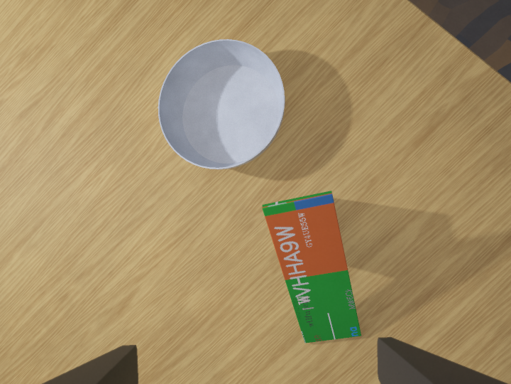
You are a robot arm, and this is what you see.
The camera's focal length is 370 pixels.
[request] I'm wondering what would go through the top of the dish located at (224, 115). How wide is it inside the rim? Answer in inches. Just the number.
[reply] 4.3
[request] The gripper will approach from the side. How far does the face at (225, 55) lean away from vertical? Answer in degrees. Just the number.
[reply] 18
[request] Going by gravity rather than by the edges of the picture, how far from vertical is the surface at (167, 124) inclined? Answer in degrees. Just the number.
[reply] 10
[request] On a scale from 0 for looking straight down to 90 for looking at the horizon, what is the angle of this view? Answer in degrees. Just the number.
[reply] 13
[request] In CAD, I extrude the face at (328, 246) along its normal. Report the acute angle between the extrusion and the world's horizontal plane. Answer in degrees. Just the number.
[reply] 55
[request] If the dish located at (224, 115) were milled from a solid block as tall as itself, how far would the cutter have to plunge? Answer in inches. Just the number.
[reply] 1.2
